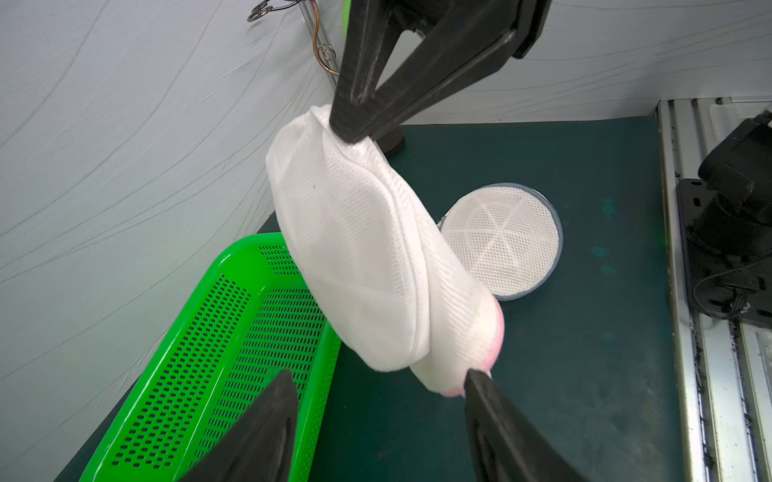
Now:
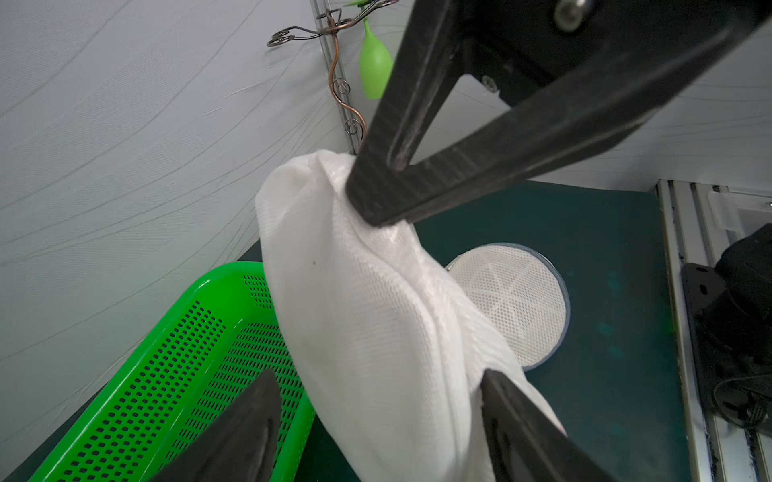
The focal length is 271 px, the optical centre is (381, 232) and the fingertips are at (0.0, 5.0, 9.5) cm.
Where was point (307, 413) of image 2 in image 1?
[329, 343]
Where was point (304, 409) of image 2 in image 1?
[326, 338]
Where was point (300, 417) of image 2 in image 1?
[322, 351]
